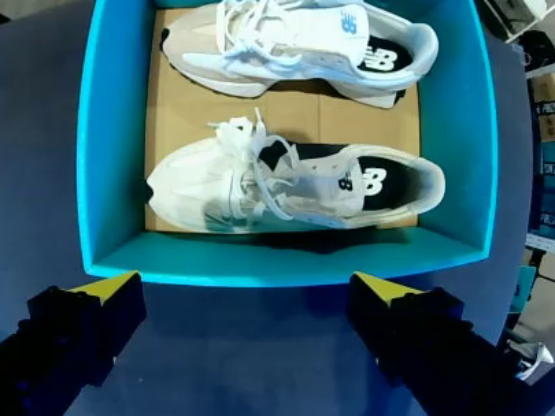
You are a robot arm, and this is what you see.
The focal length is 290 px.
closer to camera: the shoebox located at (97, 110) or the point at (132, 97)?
Looking at the shoebox located at (97, 110) and the point at (132, 97), what sits nearer the lens is the shoebox located at (97, 110).
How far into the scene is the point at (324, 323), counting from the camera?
From where the picture was taken, the point at (324, 323) is about 37.6 centimeters away.
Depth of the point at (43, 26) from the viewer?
Looking through the camera, the point at (43, 26) is about 26.3 centimeters away.
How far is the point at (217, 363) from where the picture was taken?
Looking through the camera, the point at (217, 363) is about 36.7 centimeters away.
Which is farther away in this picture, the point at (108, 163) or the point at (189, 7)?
Of the point at (108, 163) and the point at (189, 7), the more distant from the viewpoint is the point at (189, 7).
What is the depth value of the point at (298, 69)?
The camera sees the point at (298, 69) at a depth of 24.4 centimeters.
